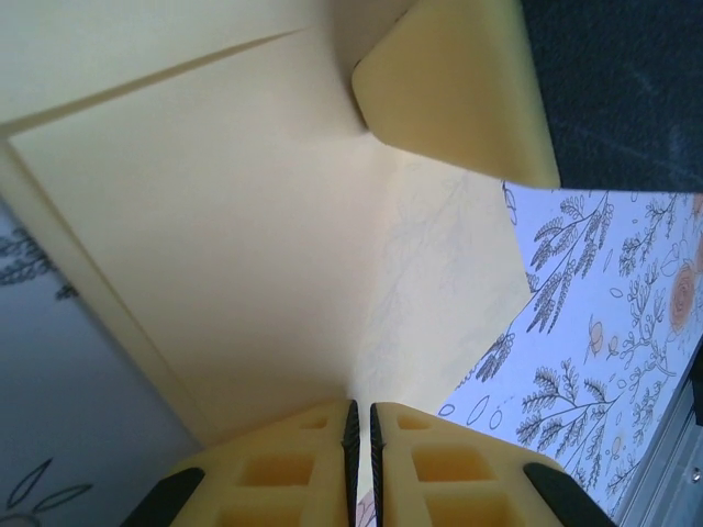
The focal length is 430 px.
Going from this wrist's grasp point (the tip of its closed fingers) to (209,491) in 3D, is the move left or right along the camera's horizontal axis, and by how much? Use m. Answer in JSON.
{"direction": "left", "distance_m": 0.022}

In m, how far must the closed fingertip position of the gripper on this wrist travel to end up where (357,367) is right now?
0.012

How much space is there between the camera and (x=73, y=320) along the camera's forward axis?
6.2 centimetres

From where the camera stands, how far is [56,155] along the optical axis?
5.8 cm

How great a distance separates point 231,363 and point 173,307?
0.015 metres

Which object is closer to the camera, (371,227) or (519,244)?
(371,227)

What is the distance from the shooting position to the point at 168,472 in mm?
72

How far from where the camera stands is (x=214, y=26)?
0.226ft

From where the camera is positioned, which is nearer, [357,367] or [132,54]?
[132,54]

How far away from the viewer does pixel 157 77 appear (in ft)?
0.212

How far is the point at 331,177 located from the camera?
0.086 m

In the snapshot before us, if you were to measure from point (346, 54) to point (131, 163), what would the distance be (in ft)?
0.153

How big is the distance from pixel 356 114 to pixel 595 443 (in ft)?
0.590

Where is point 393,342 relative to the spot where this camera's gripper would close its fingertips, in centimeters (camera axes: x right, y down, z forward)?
(0.7, -1.6, 0.8)

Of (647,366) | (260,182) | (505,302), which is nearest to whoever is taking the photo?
(260,182)

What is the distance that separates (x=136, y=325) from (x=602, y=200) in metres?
0.163

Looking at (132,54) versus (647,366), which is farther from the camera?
(647,366)

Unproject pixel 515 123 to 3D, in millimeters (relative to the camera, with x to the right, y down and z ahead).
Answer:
(23, -20, 60)

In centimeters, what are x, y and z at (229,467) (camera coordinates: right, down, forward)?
(-1.9, 3.1, 6.4)

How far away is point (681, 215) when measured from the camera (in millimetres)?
221

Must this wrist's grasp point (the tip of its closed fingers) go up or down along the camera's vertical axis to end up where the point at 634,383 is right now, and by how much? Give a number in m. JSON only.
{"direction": "down", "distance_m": 0.024}

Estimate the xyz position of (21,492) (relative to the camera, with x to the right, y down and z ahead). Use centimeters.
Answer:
(-4.7, 3.2, 6.0)

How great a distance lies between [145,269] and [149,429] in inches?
1.05

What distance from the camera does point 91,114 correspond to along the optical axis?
0.060 metres

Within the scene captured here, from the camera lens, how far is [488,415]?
131 mm

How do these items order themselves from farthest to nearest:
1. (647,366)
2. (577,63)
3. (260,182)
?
(647,366)
(260,182)
(577,63)
